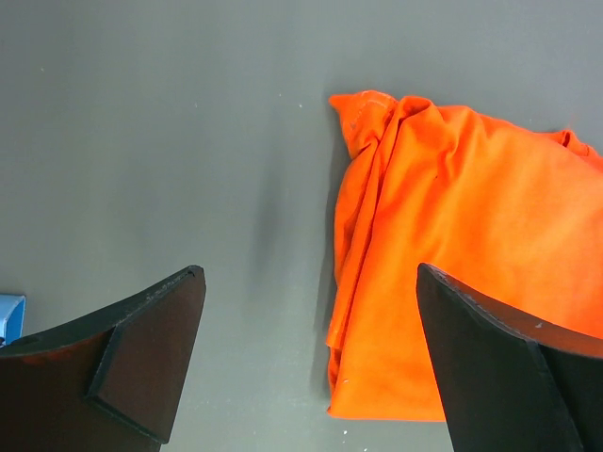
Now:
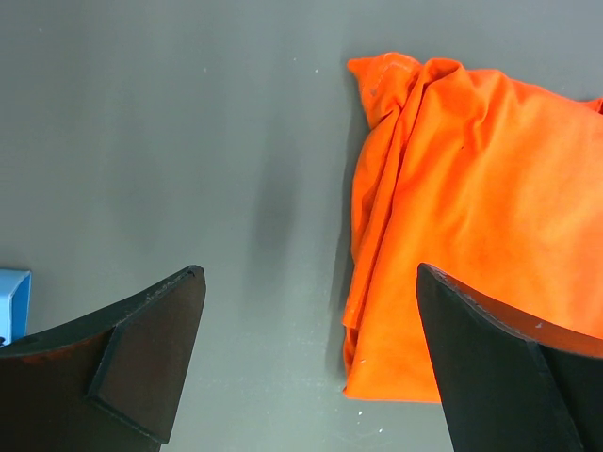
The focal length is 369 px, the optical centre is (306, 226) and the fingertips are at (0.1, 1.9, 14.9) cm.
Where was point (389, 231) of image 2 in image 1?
[370, 254]
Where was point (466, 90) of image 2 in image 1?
[438, 125]
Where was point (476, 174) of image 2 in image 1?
[449, 202]
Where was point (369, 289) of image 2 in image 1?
[352, 310]
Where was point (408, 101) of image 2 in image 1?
[385, 134]
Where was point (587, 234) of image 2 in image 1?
[555, 256]
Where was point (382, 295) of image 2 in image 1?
[364, 315]
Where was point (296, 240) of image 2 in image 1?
[282, 264]
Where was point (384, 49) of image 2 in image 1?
[363, 87]
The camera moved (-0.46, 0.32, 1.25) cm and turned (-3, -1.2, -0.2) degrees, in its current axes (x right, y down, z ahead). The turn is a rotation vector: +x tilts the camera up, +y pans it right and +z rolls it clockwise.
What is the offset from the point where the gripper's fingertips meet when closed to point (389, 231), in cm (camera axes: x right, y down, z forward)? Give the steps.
Match in image 1: (370, 254)
Lens distortion: small, but the point shifts too little to triangulate reliably
Depth ~ 21.3 cm
Right of the camera = (x - centre x) * depth / focal length = (389 - 306) * 21.3 / 369 = 4.8 cm
Down from the camera = (y - centre y) * depth / focal length = (231 - 226) * 21.3 / 369 = 0.3 cm
Offset = (right, down, depth) - fingertips = (4.8, 0.3, 21.3) - (0.1, 1.9, 14.9) = (4.7, -1.6, 6.4) cm
Is that point where the fingertips would close? no
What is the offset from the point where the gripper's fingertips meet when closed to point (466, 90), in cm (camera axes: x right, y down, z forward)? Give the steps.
Match in image 1: (438, 125)
Lens distortion: small
With the camera's turn undone = (438, 125) rotated by (3, 1.2, 0.2) degrees = (449, 104)
Shift in x = 449 - 466 = -17 px
Pixels from centre = 449 - 306 = 143 px
Depth = (focal length * move right - pixels from centre * move ahead) / shift = (369 * (-0.46) - 143 * 1.25) / (-17) = (-169.74 - 178.75) / (-17) = -348.49 / (-17) = 20.5 cm
Right of the camera = (x - centre x) * depth / focal length = (466 - 306) * 20.5 / 369 = 8.9 cm
Down from the camera = (y - centre y) * depth / focal length = (90 - 226) * 20.5 / 369 = -7.6 cm
Offset = (right, down, depth) - fingertips = (8.9, -7.6, 20.5) - (0.1, 1.9, 14.9) = (8.8, -9.5, 5.6) cm
Is that point where the fingertips would close? no
